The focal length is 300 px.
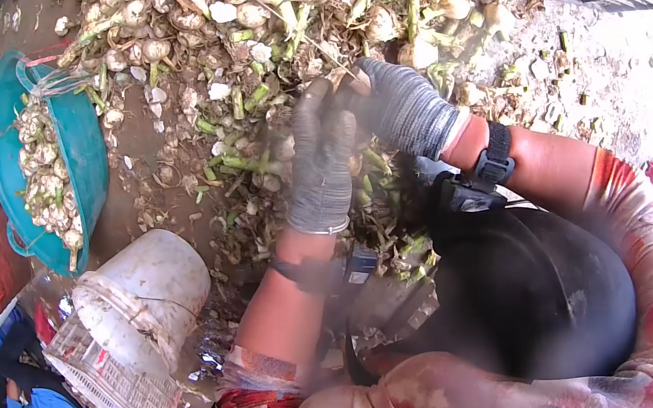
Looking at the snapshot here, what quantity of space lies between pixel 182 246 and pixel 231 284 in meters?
0.147

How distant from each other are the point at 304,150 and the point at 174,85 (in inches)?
14.69

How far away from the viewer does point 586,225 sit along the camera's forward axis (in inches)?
8.15

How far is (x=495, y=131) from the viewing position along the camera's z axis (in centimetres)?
23.8

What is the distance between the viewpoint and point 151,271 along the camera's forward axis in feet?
1.670

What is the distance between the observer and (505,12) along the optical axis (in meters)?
0.345

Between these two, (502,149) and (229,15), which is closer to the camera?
(502,149)

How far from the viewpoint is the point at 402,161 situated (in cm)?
49.4

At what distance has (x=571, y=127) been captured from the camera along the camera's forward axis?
0.454m

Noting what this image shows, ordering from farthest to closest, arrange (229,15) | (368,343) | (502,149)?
(368,343) > (229,15) > (502,149)

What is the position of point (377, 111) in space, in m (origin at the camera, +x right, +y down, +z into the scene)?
(0.048, -0.089, 0.278)

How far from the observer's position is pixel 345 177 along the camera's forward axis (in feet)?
0.911

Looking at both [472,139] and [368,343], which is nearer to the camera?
[472,139]

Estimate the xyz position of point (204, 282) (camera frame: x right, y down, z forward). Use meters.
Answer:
(-0.280, 0.180, 0.639)

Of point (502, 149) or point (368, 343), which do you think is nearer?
point (502, 149)

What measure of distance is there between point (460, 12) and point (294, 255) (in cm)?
41.9

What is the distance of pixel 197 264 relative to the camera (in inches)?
24.73

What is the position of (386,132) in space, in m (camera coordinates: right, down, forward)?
(0.055, -0.066, 0.273)

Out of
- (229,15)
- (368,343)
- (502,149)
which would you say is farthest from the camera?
(368,343)

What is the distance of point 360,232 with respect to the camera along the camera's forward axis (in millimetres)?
551

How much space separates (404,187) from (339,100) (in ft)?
0.863

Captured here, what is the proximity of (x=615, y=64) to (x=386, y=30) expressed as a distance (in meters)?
0.538

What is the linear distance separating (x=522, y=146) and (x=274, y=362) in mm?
316
